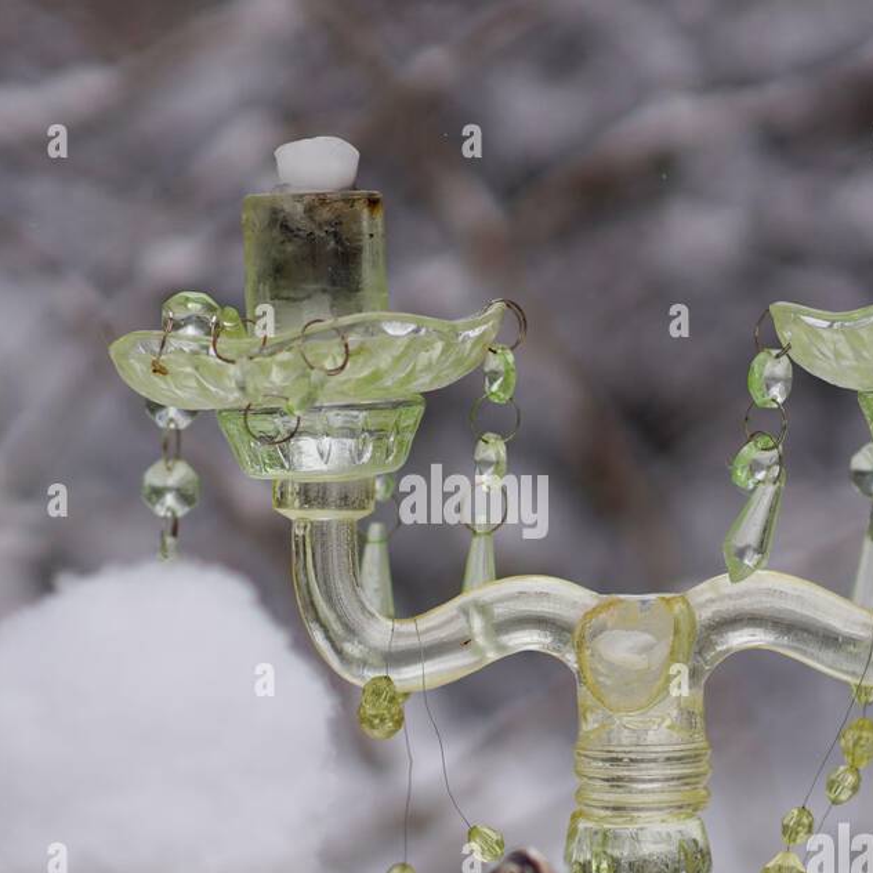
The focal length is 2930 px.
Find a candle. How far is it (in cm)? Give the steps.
Location: (314, 239)
Edges: (299, 329), (325, 138)
Size in pixels = √((325 − 299)² + (329 − 138)²) = 193 px
Physical size ≈ 3.6 cm
Distance from the camera = focal length × physical size / size in pixels = 2930 × 3.6 / 193 = 54.7 cm
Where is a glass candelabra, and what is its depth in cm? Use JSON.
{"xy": [629, 643], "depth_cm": 56.5}
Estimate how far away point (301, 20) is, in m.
0.844
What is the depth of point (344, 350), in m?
0.535
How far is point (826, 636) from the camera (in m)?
0.567
